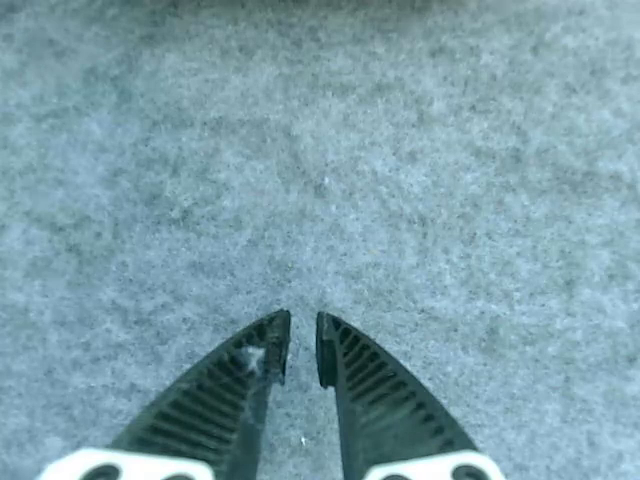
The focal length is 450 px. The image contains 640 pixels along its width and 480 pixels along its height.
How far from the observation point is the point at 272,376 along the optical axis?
10.8 cm

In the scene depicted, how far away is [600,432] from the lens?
134 mm

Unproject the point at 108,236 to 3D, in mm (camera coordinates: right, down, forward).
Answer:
(-71, -1, 144)

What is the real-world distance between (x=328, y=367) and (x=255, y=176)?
7.0cm

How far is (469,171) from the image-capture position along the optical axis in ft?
0.483

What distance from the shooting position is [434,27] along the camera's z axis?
15.6 cm

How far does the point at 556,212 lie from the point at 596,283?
0.025m

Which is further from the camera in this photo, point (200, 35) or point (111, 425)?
point (200, 35)

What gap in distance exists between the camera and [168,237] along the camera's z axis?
0.472 ft

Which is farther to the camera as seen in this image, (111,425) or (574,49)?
(574,49)

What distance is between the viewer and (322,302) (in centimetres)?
14.0

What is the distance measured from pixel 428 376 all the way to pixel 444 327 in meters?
0.016

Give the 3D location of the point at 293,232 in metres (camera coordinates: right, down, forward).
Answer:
(-0.012, -0.003, 0.144)

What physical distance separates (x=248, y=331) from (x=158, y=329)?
4.3 centimetres

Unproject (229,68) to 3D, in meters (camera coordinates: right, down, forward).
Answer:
(-0.035, -0.059, 0.154)

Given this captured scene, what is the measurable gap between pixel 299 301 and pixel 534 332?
73mm

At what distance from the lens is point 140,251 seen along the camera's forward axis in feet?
0.469

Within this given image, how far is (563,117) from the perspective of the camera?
0.150 meters

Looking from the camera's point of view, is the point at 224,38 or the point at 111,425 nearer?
the point at 111,425

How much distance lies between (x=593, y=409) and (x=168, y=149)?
0.155 meters

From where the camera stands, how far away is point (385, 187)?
0.146 meters
